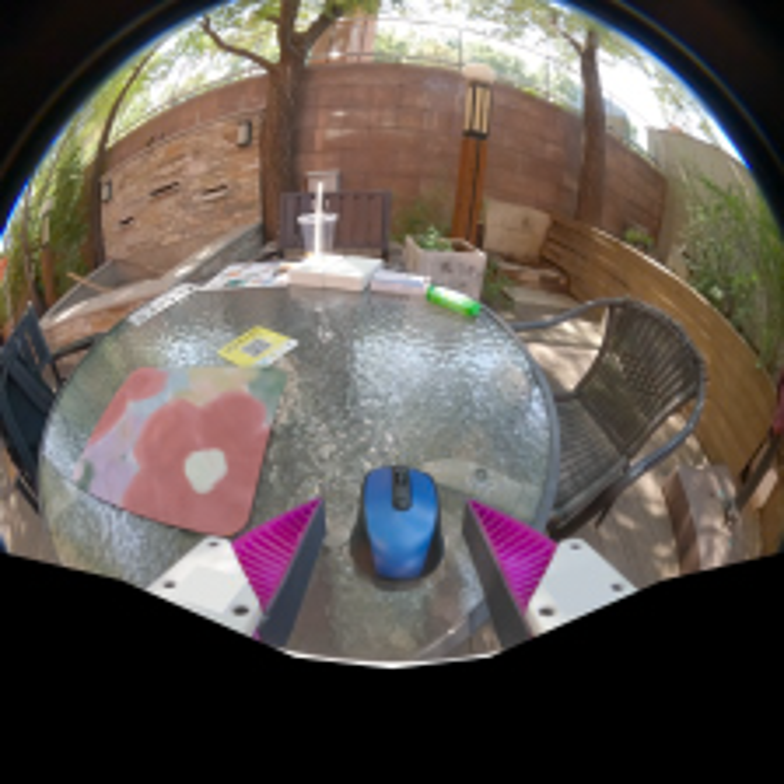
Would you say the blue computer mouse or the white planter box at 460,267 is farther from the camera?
The white planter box is deeper.
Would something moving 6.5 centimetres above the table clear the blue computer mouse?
yep
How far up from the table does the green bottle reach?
It's 2.0 centimetres tall.
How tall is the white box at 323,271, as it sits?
I'd say 3.0 centimetres.
